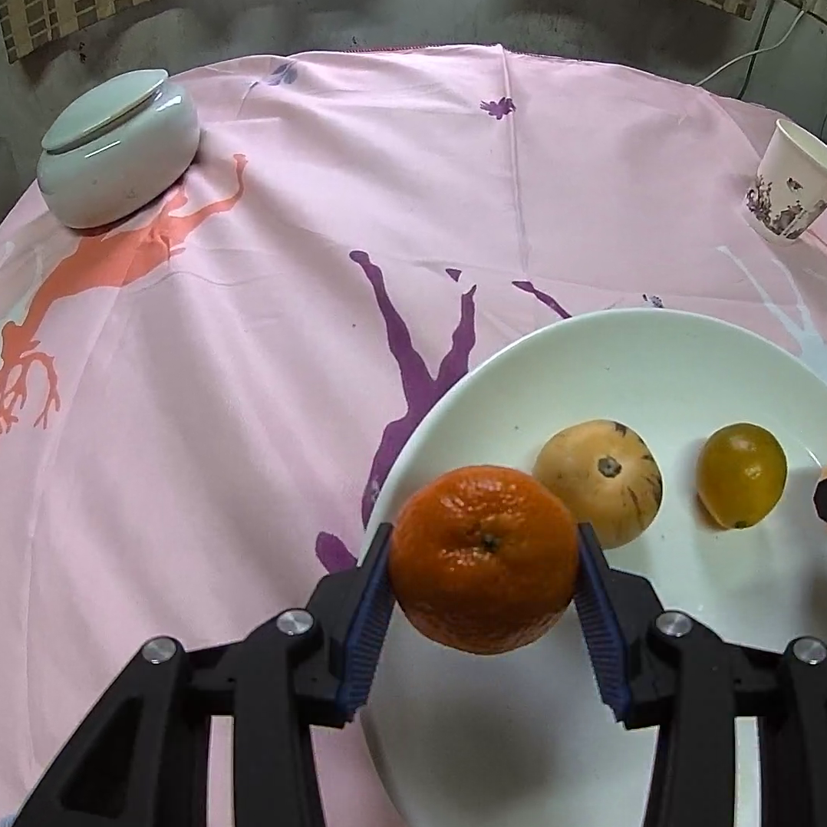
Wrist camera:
the orange near <484, 544>, width
Tell me briefly.
roughly 42 mm
Tell which is farther away: the paper cup or the white oval plate. Tell me briefly.
The paper cup.
